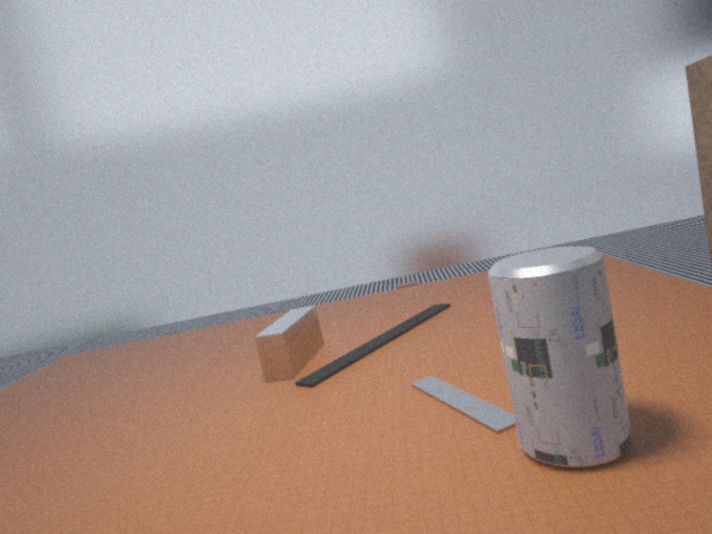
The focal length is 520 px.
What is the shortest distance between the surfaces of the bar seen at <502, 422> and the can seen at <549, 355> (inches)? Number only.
0.4
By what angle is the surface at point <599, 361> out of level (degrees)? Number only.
90
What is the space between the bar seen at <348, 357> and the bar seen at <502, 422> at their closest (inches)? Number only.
4.3
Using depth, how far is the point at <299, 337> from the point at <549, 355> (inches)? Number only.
14.6
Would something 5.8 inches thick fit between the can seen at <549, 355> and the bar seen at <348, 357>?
yes
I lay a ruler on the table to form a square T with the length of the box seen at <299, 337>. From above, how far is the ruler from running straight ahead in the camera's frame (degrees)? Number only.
77
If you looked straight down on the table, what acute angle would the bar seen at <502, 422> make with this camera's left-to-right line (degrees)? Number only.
68
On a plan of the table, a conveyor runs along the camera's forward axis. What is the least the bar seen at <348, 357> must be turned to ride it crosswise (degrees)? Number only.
50
